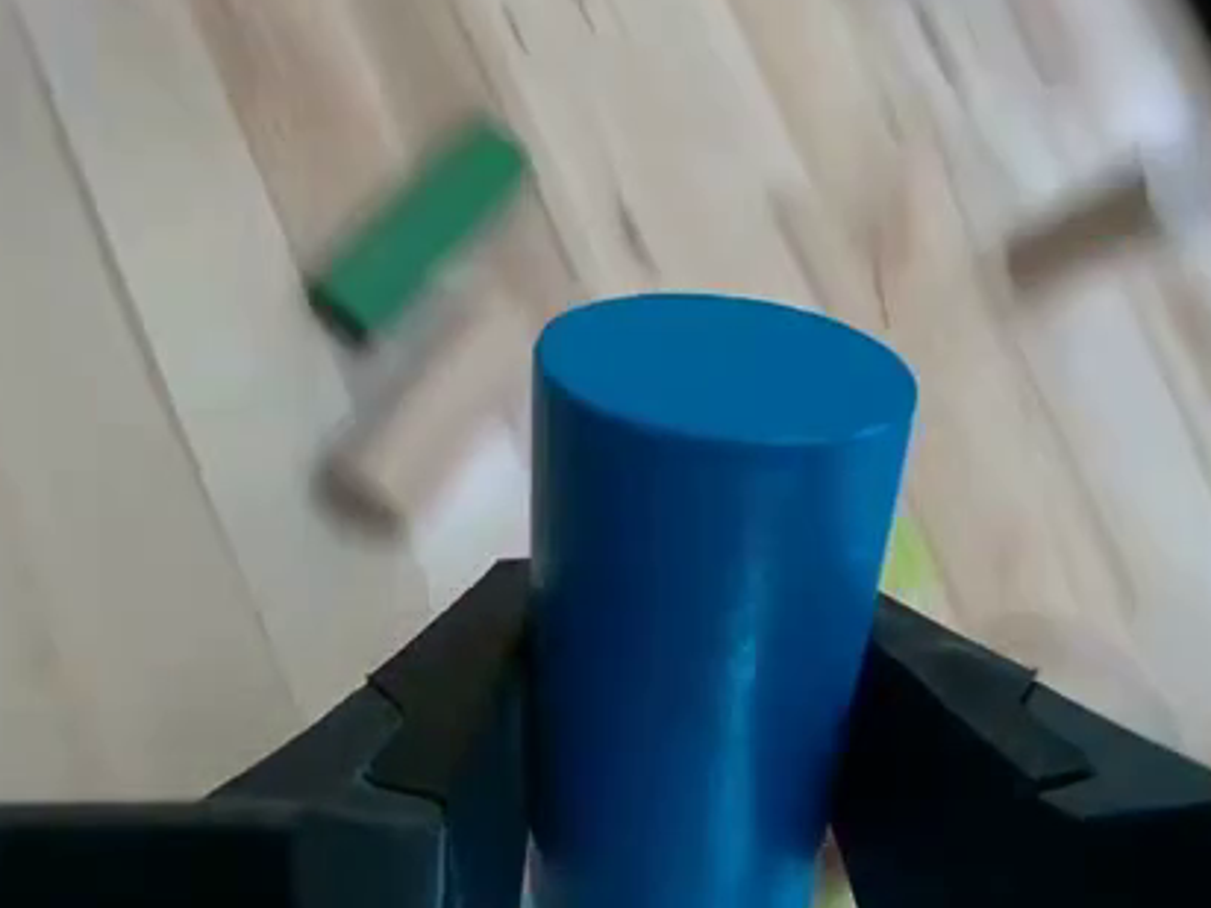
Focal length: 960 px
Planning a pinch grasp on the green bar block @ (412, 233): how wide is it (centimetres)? Around 2.4 centimetres.
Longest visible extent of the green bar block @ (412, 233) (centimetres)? Around 7.6 centimetres.
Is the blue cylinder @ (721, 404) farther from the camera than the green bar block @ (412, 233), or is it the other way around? The green bar block.
